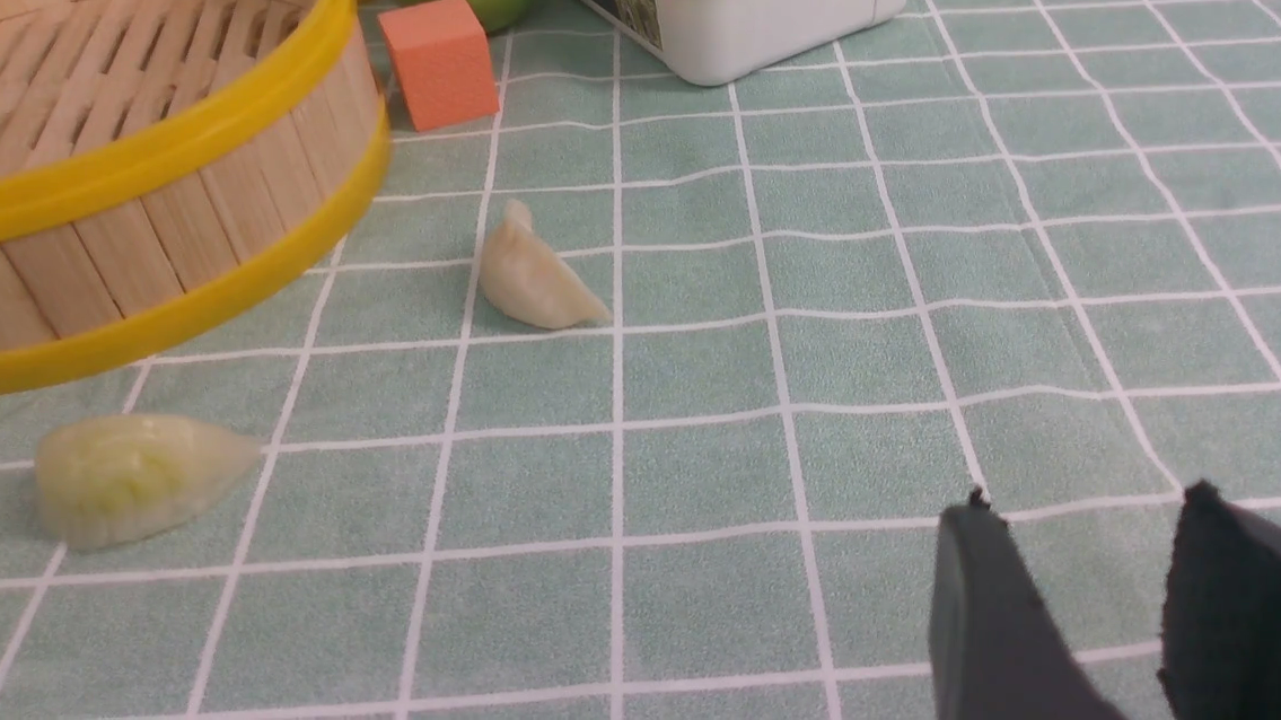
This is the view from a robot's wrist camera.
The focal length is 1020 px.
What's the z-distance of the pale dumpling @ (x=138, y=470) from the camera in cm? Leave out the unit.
25.9

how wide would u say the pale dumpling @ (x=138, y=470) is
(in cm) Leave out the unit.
3.1

